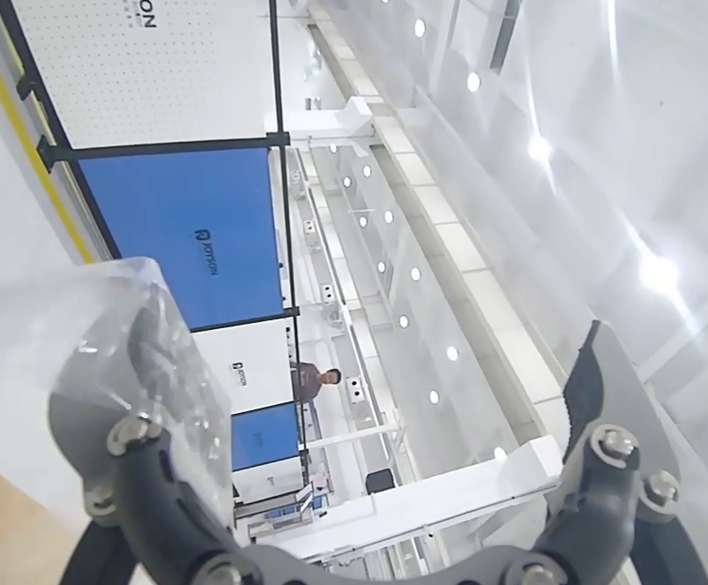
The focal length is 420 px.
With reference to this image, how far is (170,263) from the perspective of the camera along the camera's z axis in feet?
9.065

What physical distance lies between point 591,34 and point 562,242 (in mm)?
3460

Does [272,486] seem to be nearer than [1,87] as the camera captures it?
No

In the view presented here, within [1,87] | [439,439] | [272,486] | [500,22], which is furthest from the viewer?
[439,439]

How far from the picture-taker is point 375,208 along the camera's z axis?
37.658ft

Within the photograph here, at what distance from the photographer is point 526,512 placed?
25.088ft

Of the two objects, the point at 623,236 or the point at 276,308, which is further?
the point at 623,236

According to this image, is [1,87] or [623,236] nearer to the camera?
[1,87]

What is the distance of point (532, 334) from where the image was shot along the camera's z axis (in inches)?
336.98

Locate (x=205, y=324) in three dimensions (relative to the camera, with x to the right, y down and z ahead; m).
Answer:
(-1.118, 0.241, 3.258)

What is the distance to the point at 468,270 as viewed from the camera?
30.414ft

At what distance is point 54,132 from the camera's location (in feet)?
6.683

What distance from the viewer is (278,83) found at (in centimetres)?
214.3

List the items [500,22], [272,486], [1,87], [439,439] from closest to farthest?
[1,87]
[272,486]
[500,22]
[439,439]

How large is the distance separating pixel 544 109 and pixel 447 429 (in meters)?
7.130

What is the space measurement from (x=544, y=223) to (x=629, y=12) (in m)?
3.566

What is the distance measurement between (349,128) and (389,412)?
7111 millimetres

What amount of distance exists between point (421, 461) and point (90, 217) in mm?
8584

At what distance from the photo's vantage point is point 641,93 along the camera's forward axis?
5.977 m

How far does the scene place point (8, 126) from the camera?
177.7cm

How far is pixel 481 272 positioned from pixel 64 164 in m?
8.364

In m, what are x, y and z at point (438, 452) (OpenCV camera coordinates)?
(1.941, 3.647, 9.372)

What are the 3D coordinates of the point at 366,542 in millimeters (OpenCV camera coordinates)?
(196, 4039, 6613)
